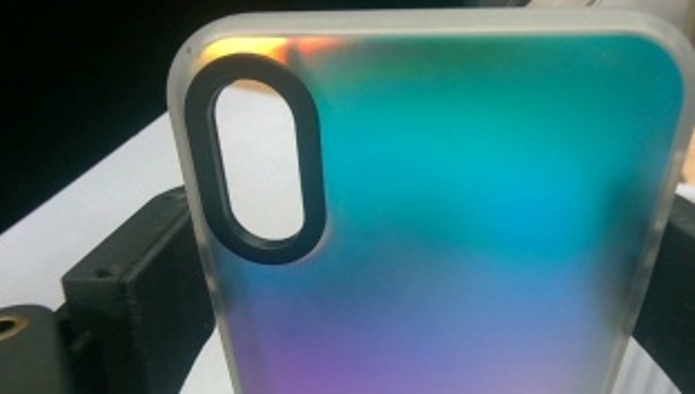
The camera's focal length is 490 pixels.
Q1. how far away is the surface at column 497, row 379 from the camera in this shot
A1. The surface at column 497, row 379 sits about 82 millimeters away.

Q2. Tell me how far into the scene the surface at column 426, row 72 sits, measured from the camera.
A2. Depth: 63 millimeters.

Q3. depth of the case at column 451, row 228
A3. Looks like 72 millimeters.

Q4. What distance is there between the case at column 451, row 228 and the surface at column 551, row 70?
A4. Looks like 26 millimeters.

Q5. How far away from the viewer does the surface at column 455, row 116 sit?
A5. Around 65 millimeters.

